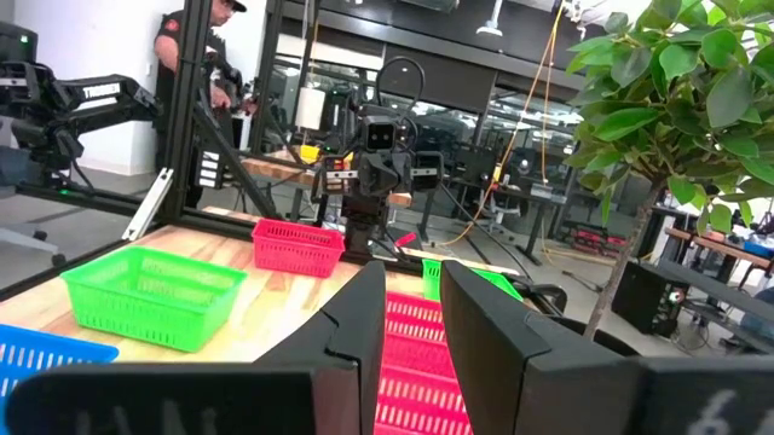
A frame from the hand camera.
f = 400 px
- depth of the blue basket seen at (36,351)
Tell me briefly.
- 29.5 cm.
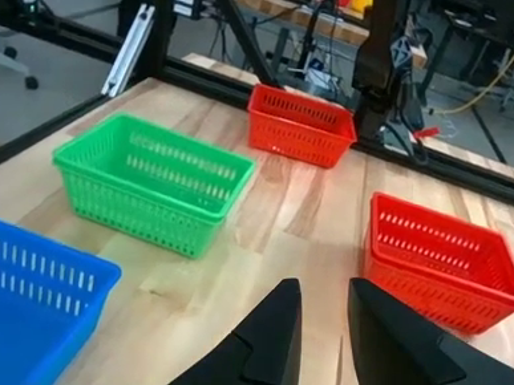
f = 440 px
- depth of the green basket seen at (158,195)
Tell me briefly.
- 35.5 cm.
